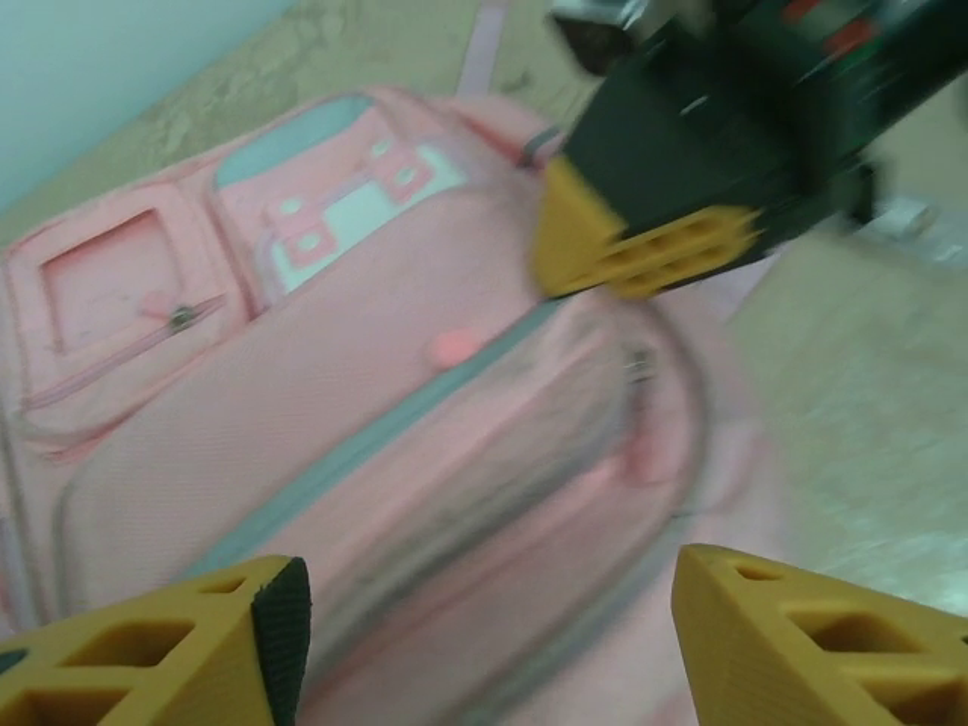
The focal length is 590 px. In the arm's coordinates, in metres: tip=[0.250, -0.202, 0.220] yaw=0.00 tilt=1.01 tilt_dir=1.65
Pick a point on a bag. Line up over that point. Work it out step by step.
Bag: pixel (451, 483)
Spot straight below the gripper: (515, 639)
Offset right in the picture ≈ -0.017 m
Offset up in the picture ≈ 0.042 m
Picture right, in the arm's axes = (cos(yaw), sin(yaw)) = (cos(0.00), sin(0.00)) = (1.000, 0.000)
Picture up, in the arm's axes = (-sin(yaw), cos(yaw)) = (0.000, 1.000)
Move = offset right · picture right + offset up · picture up = -0.017 · (1.000, 0.000) + 0.042 · (0.000, 1.000) = (-0.017, 0.042) m
Target = tip + move = (0.250, -0.202) + (-0.017, 0.042) = (0.233, -0.160) m
Distance to move = √((-0.017)² + 0.042²) = 0.045 m
Already lined up (within 0.02 m)? 0.045 ≥ 0.02, so no
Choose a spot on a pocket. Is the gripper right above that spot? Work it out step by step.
Pocket: pixel (123, 291)
Spot straight below the gripper: (515, 639)
Offset right in the picture ≈ -0.207 m
Offset up in the picture ≈ 0.171 m
Picture right, in the arm's axes = (cos(yaw), sin(yaw)) = (cos(0.00), sin(0.00)) = (1.000, 0.000)
Picture up, in the arm's axes = (-sin(yaw), cos(yaw)) = (0.000, 1.000)
Move = offset right · picture right + offset up · picture up = -0.207 · (1.000, 0.000) + 0.171 · (0.000, 1.000) = (-0.207, 0.171) m
Target = tip + move = (0.250, -0.202) + (-0.207, 0.171) = (0.043, -0.031) m
Distance to move = √((-0.207)² + 0.171²) = 0.268 m
Lined up (within 0.02 m)? 0.268 ≥ 0.02, so no
